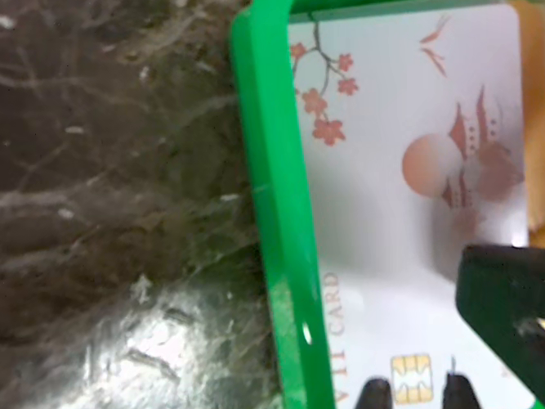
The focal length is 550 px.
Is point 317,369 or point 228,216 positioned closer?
point 317,369

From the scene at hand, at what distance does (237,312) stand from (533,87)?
8.0 centimetres

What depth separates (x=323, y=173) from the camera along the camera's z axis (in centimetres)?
11.1

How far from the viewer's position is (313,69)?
10.5cm

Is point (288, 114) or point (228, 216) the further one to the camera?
point (228, 216)

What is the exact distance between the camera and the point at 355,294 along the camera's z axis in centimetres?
11.9

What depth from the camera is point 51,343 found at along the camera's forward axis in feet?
0.396

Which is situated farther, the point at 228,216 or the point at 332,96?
the point at 228,216

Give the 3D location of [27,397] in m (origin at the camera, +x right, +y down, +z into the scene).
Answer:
(-0.041, 0.030, 0.122)

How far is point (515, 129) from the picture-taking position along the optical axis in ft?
0.359

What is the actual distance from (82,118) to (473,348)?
0.092 metres

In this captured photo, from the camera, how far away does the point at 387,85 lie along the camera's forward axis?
4.11 inches

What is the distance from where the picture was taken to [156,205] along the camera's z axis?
120 mm

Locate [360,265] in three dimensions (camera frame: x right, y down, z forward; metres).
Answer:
(0.019, 0.011, 0.117)

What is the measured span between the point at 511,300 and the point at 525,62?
1.79 inches

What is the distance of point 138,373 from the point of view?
0.129 m

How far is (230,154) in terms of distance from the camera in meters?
0.123

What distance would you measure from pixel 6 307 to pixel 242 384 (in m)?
0.051

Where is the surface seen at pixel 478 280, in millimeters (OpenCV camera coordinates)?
(40, 14, 104)

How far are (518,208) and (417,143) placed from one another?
0.096 feet

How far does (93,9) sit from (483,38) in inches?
2.87
